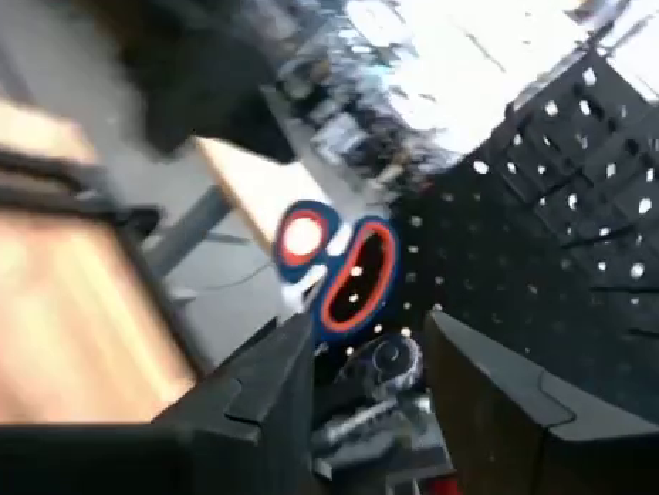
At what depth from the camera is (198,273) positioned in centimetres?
178.1

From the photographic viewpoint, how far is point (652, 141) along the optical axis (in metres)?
0.254

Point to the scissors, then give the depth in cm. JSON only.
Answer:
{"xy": [335, 269], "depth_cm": 29.0}

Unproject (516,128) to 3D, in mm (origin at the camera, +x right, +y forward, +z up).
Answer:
(112, 277, 71)

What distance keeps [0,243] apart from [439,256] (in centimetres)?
37.7

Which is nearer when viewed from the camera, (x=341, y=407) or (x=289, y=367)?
(x=289, y=367)

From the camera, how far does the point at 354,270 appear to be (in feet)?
0.975

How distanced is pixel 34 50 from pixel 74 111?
458 millimetres

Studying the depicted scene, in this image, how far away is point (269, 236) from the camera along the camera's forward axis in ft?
3.258

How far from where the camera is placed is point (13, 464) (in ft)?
0.115

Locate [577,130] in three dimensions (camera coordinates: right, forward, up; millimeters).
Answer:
(142, 265, 67)

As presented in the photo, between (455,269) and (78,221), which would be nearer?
(455,269)

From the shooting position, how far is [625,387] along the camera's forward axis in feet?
0.866

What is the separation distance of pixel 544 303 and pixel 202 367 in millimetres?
349

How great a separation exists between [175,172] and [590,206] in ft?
8.400

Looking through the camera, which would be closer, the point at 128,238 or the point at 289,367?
the point at 289,367

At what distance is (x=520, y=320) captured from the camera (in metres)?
0.280

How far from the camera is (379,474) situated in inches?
9.37
